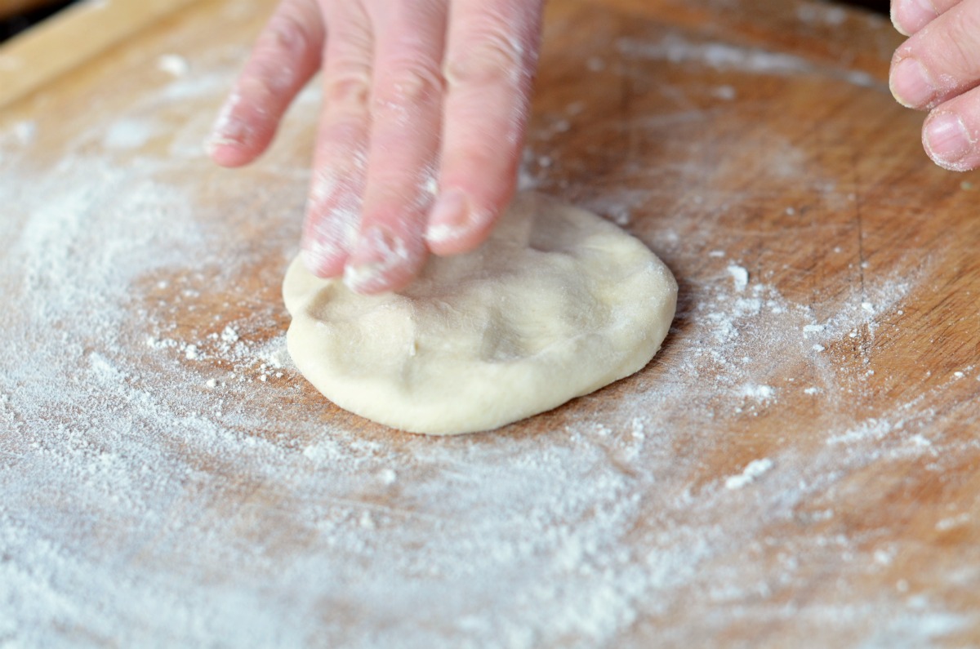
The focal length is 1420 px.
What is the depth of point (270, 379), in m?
0.320
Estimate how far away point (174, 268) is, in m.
0.355
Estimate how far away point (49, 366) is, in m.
0.328
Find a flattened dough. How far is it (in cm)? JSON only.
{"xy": [488, 326], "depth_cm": 31.2}
